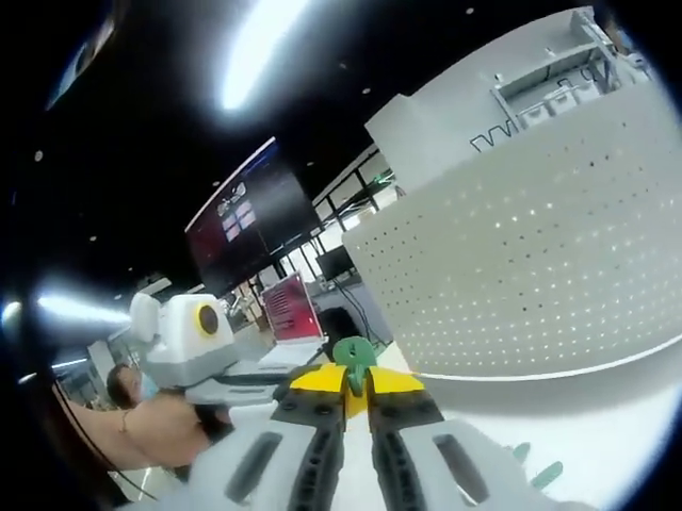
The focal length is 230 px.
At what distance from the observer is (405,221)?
0.341 meters

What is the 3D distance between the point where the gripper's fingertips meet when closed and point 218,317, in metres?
0.118

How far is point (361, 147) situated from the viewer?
11.571ft

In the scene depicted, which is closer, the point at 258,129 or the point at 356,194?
the point at 258,129

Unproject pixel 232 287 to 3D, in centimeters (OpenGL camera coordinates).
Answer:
(-45.7, -9.9, -75.6)

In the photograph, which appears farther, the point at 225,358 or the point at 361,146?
the point at 361,146

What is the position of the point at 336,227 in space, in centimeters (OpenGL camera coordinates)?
(-42.9, 81.1, -525.9)

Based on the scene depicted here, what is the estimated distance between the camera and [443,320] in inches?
14.27

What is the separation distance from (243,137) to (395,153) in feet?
6.303

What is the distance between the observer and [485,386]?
0.322 metres

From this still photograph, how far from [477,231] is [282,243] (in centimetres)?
54.4

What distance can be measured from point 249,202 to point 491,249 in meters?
0.681

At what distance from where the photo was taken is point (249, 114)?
1.750 meters

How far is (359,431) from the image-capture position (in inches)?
14.72

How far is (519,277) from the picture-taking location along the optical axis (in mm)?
242

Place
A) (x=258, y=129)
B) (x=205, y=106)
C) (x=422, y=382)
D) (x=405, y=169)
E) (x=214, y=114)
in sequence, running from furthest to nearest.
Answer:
(x=405, y=169) > (x=258, y=129) > (x=214, y=114) > (x=205, y=106) > (x=422, y=382)

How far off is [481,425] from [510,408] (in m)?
0.056

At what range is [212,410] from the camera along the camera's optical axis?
0.096m

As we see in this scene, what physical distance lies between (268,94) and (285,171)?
1.790 metres

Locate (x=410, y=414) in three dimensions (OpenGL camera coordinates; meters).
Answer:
(0.019, -0.052, -0.063)

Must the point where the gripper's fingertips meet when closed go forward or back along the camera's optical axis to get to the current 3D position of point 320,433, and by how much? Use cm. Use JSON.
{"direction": "back", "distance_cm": 7.7}

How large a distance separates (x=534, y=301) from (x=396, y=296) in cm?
25.0

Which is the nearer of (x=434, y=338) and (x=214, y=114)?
(x=434, y=338)

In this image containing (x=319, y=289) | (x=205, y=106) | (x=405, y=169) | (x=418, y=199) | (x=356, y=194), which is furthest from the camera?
(x=356, y=194)

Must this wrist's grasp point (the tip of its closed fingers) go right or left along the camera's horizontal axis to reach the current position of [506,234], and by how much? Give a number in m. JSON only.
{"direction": "right", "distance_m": 0.181}

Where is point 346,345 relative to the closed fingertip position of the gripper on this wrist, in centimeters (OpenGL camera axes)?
(-1.6, 0.8, 0.7)

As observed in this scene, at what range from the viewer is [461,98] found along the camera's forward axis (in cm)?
191.1
